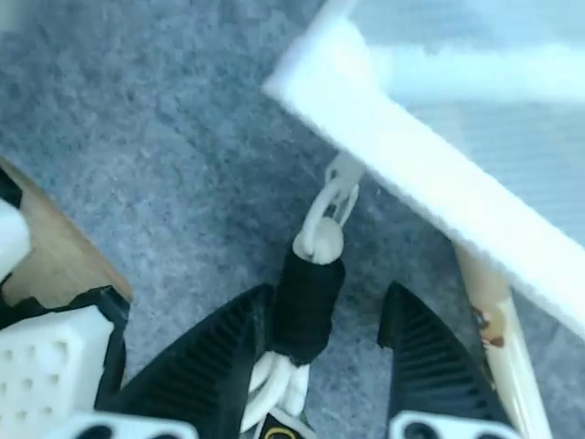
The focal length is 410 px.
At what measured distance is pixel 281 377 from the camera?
0.418 ft

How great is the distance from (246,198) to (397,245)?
4.7 centimetres

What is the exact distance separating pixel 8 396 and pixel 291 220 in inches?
4.06

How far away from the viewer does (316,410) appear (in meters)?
0.131

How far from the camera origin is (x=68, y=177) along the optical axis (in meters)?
0.132

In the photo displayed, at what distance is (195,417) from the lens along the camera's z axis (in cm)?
7.9

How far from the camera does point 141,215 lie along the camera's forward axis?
0.130 metres

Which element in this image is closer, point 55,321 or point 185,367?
point 185,367

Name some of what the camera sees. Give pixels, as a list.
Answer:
- white cord (335,196)
- pouch (411,169)

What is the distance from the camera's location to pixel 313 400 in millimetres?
131

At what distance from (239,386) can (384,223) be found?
5.9 centimetres

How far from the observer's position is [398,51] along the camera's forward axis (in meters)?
0.112

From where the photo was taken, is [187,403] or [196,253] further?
[196,253]

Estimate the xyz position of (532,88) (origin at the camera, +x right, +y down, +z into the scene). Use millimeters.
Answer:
(61, -35, 110)

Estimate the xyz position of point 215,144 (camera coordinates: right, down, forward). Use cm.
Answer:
(-2.7, -2.3, 12.4)

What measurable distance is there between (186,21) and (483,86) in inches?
3.36

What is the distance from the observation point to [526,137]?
0.366ft
